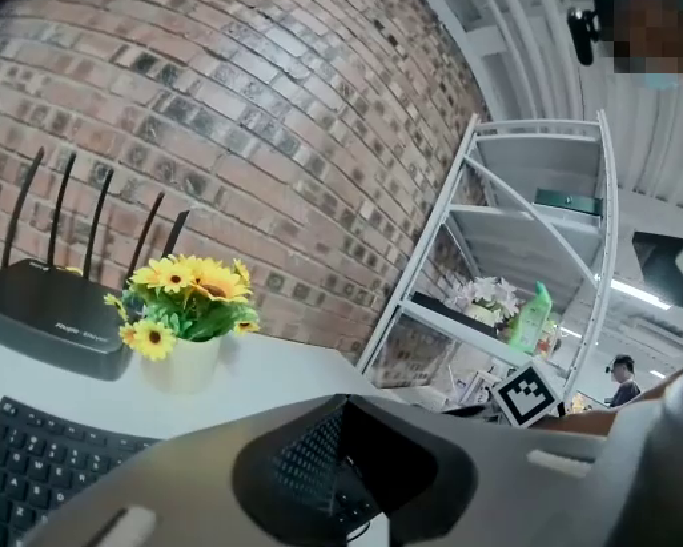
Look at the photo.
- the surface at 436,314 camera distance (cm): 60
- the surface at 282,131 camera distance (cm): 41
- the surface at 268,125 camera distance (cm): 39
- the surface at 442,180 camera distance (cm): 78
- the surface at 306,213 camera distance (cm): 50
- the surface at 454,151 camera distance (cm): 79
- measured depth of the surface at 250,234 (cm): 44
